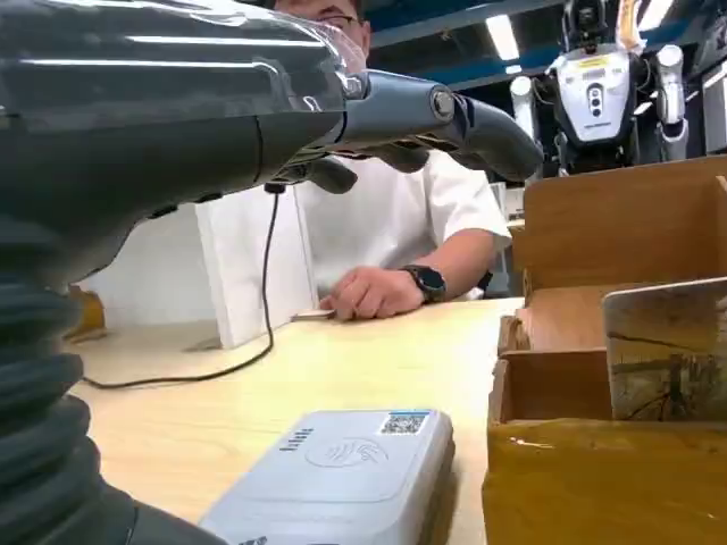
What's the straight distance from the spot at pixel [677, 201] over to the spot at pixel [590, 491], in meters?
0.176 m
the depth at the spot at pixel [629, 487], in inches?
4.6 in
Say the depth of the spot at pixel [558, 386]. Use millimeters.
154 mm
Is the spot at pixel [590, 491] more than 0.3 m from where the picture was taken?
nope
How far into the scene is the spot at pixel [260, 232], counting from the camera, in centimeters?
62.4 cm
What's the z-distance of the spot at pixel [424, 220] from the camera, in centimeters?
89.9 cm
